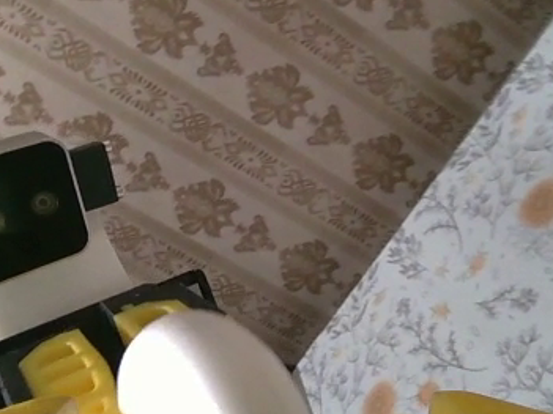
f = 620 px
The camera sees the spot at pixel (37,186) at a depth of 0.194 meters.
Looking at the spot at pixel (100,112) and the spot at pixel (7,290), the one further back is the spot at pixel (100,112).
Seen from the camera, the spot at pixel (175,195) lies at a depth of 0.647 meters.
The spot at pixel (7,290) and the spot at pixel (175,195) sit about 0.449 meters from each other.
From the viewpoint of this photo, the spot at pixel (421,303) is 0.524 meters away.
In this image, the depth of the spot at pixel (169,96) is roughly 0.611 meters.
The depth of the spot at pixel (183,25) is 0.591 meters.
